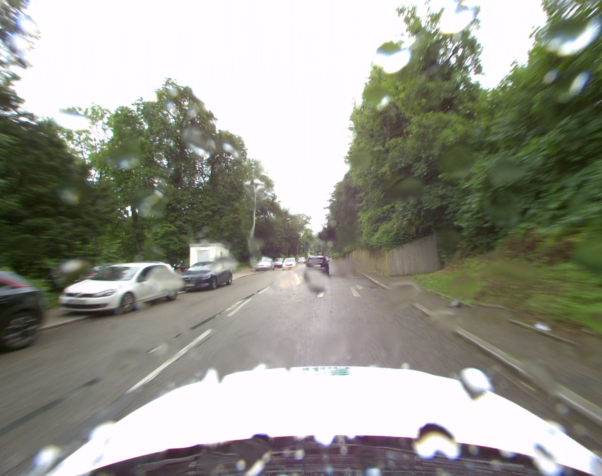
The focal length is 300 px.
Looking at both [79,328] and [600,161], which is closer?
[600,161]

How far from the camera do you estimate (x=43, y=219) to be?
10687mm

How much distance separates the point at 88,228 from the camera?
461 inches

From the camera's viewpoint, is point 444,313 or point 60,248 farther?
point 60,248

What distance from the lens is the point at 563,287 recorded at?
16.6 ft

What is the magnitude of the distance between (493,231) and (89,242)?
15.6 metres

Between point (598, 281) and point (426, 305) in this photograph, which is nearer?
point (598, 281)

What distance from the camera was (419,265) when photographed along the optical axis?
1879cm

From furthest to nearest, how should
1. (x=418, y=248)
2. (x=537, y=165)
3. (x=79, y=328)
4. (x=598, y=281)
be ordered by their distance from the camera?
1. (x=418, y=248)
2. (x=79, y=328)
3. (x=537, y=165)
4. (x=598, y=281)

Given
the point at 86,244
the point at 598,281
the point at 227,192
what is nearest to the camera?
the point at 598,281

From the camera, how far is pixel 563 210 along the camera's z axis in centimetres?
691

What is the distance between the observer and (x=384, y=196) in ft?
78.9

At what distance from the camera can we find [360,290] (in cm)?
1284

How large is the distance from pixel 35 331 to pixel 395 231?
17.5 metres

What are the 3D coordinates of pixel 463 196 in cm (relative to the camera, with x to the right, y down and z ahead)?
(725, -179, 1290)

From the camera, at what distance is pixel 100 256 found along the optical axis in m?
12.9

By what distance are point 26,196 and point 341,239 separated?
56.7 metres

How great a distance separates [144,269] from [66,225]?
289cm

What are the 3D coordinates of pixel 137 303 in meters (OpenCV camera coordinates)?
(-5.24, 2.11, 9.98)

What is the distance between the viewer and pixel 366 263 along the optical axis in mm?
31556

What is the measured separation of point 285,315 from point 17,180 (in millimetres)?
10846

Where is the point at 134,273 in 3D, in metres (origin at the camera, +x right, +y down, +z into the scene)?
(-5.35, 1.17, 10.09)

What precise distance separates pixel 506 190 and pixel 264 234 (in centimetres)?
4179
